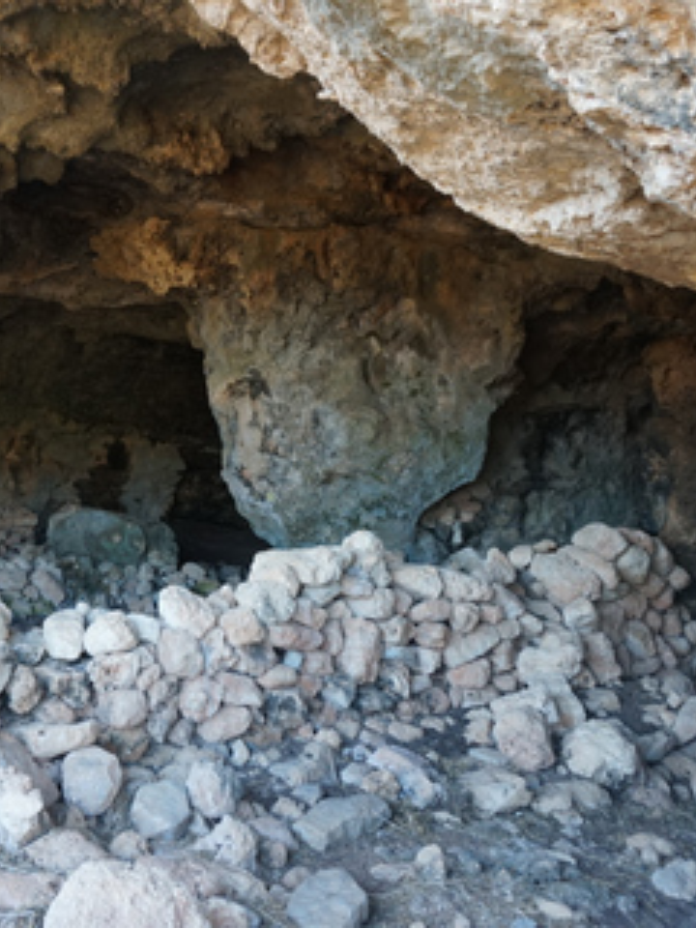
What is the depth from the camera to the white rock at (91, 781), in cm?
283.4
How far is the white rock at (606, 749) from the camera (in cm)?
341.6
